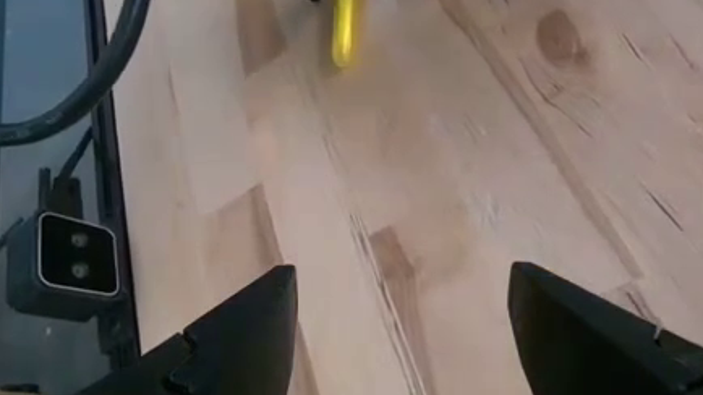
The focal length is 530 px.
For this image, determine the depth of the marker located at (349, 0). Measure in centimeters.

27.6 cm

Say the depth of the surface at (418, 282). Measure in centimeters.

21.5 cm

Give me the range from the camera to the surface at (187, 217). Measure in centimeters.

29.2 cm

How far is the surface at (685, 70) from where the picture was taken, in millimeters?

191 mm

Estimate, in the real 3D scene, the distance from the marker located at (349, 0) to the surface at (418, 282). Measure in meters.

0.154 m

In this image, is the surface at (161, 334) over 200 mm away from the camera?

yes

